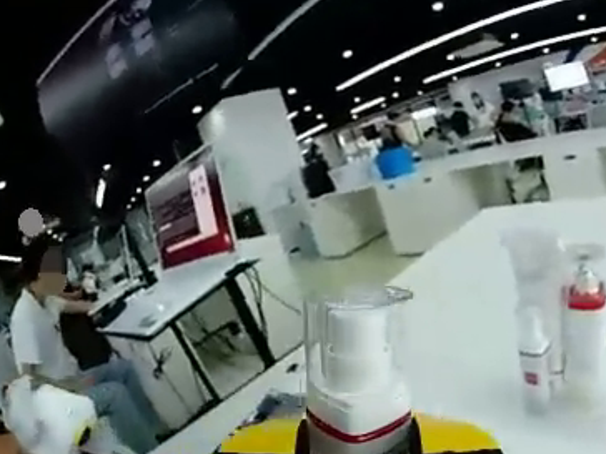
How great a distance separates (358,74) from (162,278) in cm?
520.9

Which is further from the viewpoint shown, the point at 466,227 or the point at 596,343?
the point at 466,227

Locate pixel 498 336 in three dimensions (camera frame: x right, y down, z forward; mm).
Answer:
(285, 159, 442)

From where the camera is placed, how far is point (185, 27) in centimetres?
57.5

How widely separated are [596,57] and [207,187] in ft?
19.532

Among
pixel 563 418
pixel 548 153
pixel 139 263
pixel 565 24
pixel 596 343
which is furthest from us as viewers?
pixel 565 24

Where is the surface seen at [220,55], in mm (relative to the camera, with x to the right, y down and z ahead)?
(-157, -311, 575)

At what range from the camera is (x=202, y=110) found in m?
5.098

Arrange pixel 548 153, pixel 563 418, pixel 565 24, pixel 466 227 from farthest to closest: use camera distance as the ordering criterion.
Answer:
pixel 565 24 → pixel 548 153 → pixel 466 227 → pixel 563 418

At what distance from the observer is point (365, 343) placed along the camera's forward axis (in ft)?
0.291

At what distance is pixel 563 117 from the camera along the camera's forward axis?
3597 millimetres

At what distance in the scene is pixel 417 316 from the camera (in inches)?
23.74

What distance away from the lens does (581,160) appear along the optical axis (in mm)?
1685

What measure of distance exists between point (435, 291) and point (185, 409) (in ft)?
5.360

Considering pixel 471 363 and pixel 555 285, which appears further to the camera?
pixel 471 363

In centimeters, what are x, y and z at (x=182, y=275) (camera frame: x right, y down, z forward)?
(-26.4, 9.8, 73.1)

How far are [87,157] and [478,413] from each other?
90.9cm

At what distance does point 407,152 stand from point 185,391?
8.794 ft

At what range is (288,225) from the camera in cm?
470.7

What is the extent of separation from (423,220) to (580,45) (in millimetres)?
4263

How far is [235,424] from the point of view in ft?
1.513

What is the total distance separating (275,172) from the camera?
4795mm
